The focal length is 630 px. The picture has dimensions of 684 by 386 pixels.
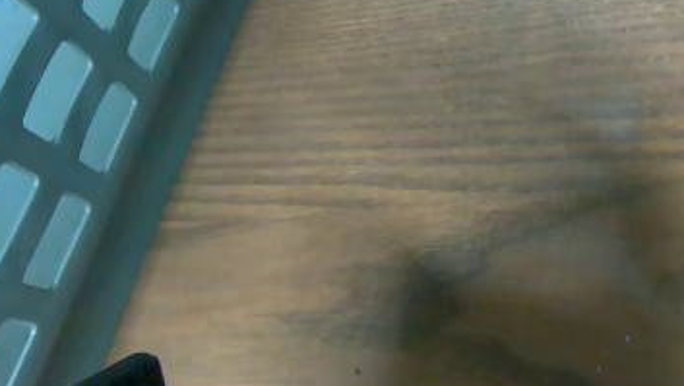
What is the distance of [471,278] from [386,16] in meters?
0.110

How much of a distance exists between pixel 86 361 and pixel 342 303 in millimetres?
89

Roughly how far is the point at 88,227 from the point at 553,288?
0.139 m

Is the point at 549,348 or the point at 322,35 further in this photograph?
the point at 322,35

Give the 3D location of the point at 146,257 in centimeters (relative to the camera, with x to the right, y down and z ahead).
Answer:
(-6.9, 2.3, 24.4)

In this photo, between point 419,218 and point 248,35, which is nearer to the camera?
point 419,218

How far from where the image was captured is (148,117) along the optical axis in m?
0.214

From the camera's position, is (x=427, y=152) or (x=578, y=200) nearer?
(x=578, y=200)

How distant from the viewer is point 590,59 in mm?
207

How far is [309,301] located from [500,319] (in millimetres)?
64

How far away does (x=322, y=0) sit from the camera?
0.259 m

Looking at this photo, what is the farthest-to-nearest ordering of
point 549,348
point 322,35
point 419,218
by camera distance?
point 322,35, point 419,218, point 549,348

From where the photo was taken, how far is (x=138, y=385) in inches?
3.77

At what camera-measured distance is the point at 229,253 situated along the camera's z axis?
0.231 metres

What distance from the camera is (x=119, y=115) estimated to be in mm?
200

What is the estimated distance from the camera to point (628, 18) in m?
0.207

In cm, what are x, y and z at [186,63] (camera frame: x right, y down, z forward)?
(-5.8, -5.0, 25.2)

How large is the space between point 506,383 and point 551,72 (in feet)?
0.344

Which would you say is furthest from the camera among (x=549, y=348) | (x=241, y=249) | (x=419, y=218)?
(x=241, y=249)

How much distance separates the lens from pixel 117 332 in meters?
0.236

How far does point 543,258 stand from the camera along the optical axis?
190 millimetres

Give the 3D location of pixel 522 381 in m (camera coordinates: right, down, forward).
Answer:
(0.053, 0.055, 0.180)
